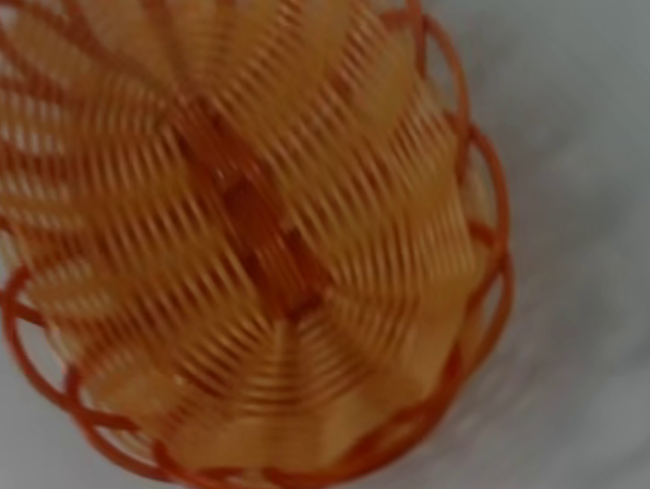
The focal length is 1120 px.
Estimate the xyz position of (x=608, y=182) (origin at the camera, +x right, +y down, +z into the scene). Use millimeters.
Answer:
(71, -16, 283)

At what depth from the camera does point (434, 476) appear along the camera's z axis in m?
0.265

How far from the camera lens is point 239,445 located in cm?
26.0

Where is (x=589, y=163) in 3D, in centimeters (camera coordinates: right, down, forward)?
(6.7, -2.1, 28.6)

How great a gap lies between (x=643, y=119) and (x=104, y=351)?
14.8 centimetres

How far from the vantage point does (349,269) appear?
11.18 inches

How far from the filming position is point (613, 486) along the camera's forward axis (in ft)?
0.837

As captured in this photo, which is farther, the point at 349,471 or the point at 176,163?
the point at 176,163

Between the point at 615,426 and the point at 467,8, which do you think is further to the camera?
the point at 467,8

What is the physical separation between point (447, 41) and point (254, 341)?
96 millimetres

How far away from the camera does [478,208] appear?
0.263m

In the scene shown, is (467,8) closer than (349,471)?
No

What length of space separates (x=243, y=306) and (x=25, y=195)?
0.064 metres

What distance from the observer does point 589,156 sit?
28.7 cm

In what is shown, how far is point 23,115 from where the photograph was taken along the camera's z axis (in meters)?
0.305

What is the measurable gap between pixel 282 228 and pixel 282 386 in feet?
0.140

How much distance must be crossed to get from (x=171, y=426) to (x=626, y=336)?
11.0 cm

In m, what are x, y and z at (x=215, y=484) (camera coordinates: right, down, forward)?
(-0.023, 0.051, 0.240)

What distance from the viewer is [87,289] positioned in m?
0.285

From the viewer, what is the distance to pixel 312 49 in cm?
30.2

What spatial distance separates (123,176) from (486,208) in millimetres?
103
